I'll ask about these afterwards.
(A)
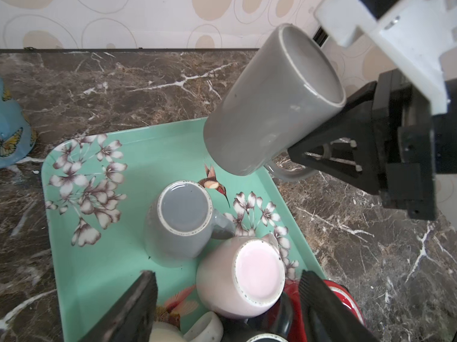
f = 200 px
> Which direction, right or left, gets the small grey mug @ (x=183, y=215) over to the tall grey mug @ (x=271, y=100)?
right
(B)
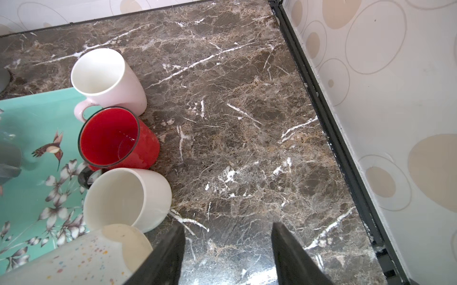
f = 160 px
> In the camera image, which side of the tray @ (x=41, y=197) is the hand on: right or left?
right
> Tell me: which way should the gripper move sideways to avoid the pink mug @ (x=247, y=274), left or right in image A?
left
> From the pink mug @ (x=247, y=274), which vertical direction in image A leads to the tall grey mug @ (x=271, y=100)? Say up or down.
up
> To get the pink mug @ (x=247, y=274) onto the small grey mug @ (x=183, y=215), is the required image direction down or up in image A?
up
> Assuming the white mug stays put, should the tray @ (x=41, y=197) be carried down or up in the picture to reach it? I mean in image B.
up
